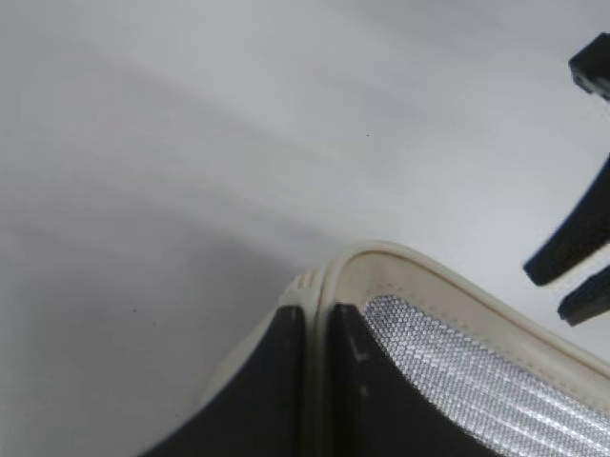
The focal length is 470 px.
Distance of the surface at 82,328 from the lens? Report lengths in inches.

Roughly 9.1 in from the viewpoint.

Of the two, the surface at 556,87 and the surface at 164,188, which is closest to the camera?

The surface at 164,188 sits closer.

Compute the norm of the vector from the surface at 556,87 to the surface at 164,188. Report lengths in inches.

The distance is about 13.0 in.

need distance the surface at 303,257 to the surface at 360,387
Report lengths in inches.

Straight line: 7.8 in.

